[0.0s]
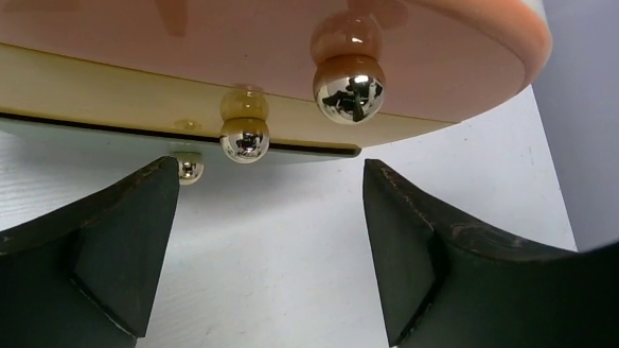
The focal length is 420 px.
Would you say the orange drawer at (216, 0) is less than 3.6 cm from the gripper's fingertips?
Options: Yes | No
No
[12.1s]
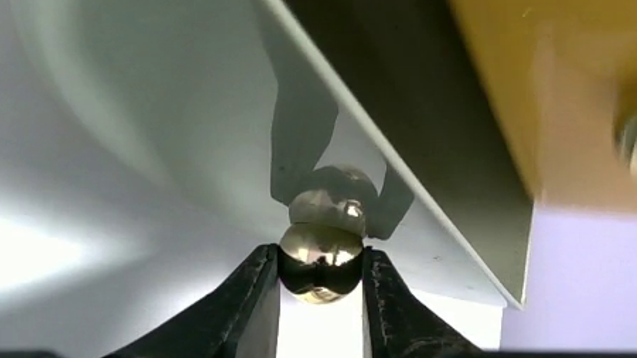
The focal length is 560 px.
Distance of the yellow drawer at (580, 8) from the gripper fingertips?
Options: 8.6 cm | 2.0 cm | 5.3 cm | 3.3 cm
8.6 cm
